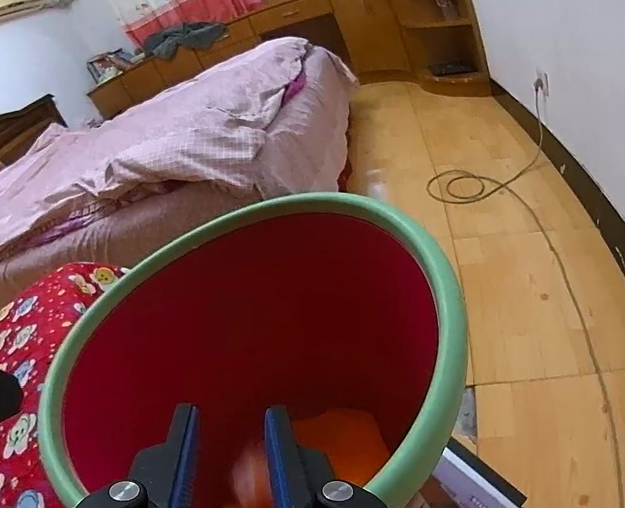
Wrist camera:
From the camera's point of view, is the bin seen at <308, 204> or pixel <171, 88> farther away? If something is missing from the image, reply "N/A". Pixel <171, 88> is further.
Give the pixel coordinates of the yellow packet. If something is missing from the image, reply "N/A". N/A
